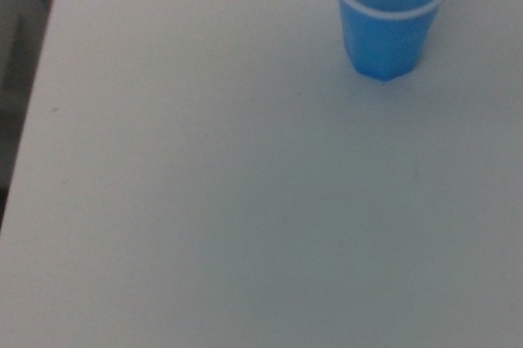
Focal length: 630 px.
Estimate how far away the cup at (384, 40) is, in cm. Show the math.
Physical size ≈ 4.7 cm
Endpoints: (344, 40), (424, 40)
Size in pixels = 424 - 344 = 80 px
Distance = focal length · physical size / size in pixels = 630 · 4.7 / 80 = 37.0 cm
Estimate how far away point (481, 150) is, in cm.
39.0
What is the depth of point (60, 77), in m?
0.415
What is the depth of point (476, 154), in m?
0.389
